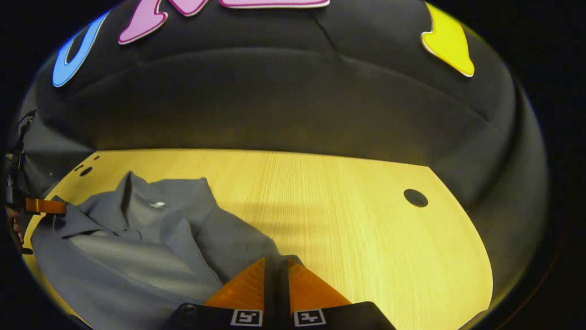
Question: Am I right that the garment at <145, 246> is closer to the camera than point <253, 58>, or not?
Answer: Yep

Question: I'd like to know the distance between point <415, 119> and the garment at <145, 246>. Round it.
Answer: 19 inches

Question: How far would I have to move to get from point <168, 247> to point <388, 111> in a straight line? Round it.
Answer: 16 inches

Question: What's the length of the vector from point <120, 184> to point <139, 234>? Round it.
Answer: 5 inches

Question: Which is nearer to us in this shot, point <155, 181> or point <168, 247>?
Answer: Point <168, 247>

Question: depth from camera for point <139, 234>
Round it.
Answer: 6 inches

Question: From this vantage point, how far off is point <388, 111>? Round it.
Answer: 11 inches

